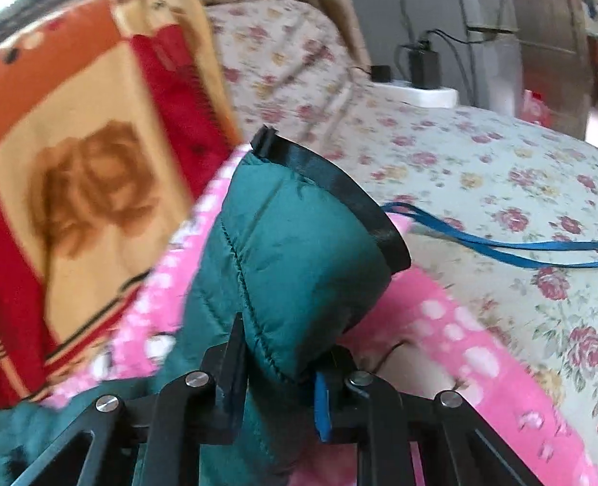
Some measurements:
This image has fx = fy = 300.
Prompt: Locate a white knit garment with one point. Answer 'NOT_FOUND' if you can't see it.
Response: NOT_FOUND

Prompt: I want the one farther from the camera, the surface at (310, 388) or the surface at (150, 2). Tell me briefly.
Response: My answer is the surface at (150, 2).

